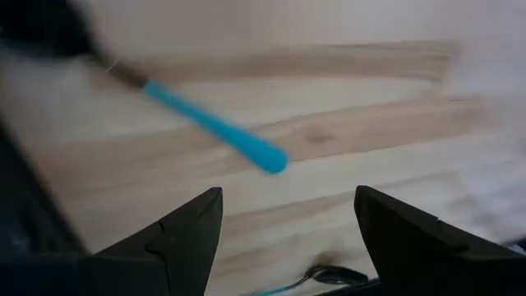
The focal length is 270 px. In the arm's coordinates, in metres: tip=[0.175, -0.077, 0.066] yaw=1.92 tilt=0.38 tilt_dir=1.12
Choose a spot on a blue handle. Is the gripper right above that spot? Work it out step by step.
Blue handle: at (219, 127)
Going straight down, the gripper lands at: (246, 107)
Gap right in the image ≈ -0.019 m
Gap up in the image ≈ -0.012 m
Image right, in the arm's axes = (cos(yaw), sin(yaw)) = (cos(1.92), sin(1.92)) = (-0.342, 0.940)
Image up, in the arm's axes = (-sin(yaw), cos(yaw)) = (-0.940, -0.342)
Move = gap right × image right + gap up × image up = -0.019 × (-0.342, 0.940) + (-0.012) × (-0.940, -0.342) = (0.018, -0.014) m
Target = tip + move = (0.175, -0.077) + (0.018, -0.014) = (0.193, -0.091) m
Length of the move = √(0.018² + (-0.014)²) = 0.023 m
Lined up (within 0.02 m)? 0.023 ≥ 0.02, so no
